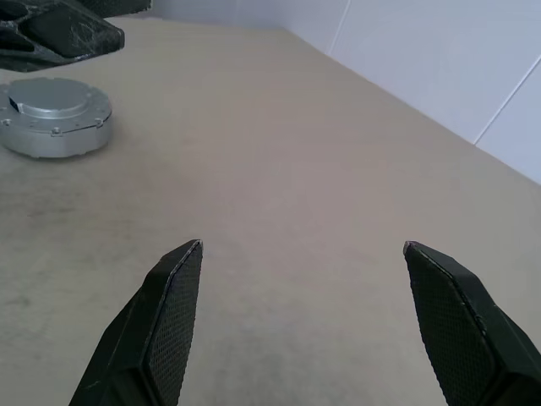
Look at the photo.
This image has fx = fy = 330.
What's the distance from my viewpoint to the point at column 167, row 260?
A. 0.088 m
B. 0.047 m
A
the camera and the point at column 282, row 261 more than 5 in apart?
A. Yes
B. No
A
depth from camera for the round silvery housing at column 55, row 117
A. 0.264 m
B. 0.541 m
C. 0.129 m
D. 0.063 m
A
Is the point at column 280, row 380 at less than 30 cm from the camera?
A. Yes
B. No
A
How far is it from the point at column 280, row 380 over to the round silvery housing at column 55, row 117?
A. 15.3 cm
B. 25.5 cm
B
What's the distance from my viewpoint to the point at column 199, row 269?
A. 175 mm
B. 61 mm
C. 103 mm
C
